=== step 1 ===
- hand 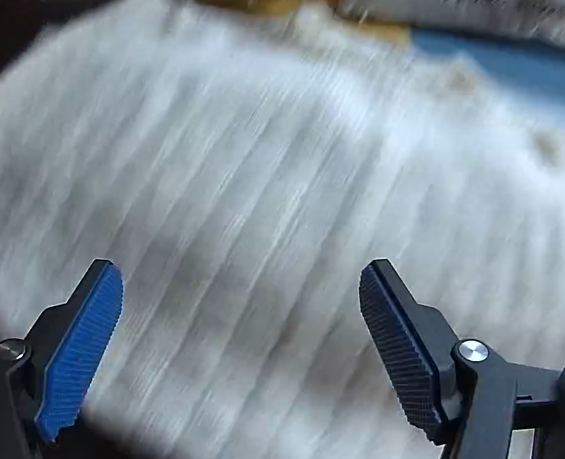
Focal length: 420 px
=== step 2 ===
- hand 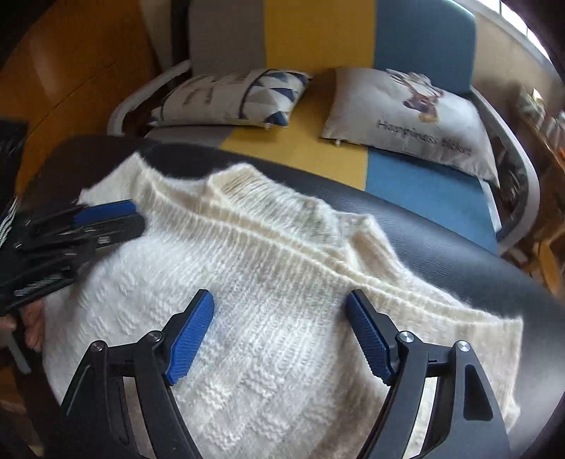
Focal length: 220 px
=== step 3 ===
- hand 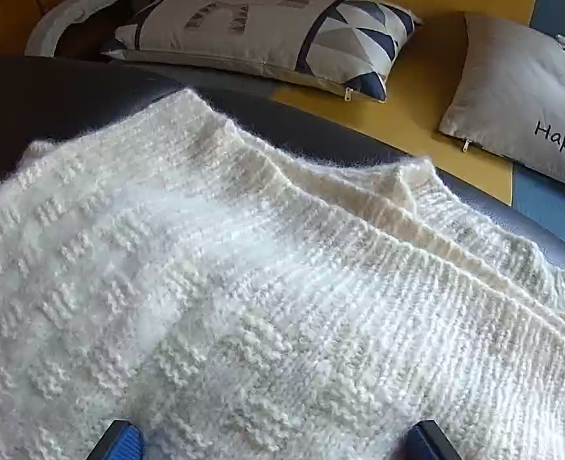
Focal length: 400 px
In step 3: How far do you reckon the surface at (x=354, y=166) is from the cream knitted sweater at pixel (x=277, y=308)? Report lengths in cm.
Close to 13.1 cm.
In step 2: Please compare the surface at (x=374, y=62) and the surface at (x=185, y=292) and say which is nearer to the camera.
The surface at (x=185, y=292) is in front.
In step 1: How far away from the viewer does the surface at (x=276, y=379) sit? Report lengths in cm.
About 14.6 cm.
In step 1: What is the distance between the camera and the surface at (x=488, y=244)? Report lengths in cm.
17.0 cm.
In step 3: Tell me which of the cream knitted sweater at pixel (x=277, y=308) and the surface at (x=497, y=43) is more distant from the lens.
the surface at (x=497, y=43)
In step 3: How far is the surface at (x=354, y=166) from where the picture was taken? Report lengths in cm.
Estimated at 23.5 cm.
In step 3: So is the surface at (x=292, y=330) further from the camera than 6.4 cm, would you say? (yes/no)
Yes
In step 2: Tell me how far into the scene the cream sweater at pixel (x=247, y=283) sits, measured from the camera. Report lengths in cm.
The depth is 12.1 cm.
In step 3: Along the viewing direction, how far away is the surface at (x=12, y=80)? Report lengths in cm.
37.7 cm from the camera.
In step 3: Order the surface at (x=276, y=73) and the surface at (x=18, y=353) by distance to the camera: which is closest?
It looks like the surface at (x=18, y=353) is nearer.
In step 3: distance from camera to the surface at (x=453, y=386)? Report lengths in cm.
It's roughly 11.7 cm from the lens.
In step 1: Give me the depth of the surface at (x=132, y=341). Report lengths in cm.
15.1 cm, roughly.
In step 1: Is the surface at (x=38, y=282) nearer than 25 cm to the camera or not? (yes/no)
Yes
